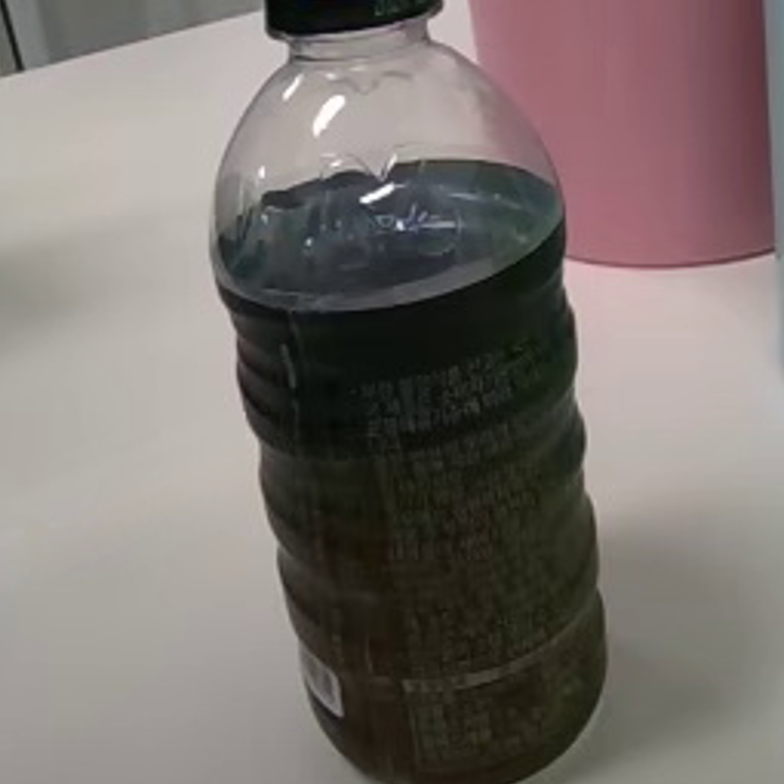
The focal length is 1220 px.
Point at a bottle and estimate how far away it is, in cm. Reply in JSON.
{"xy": [404, 367], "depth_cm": 21.1}
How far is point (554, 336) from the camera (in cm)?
22.8
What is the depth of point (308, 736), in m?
0.28
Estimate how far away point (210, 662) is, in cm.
30.2
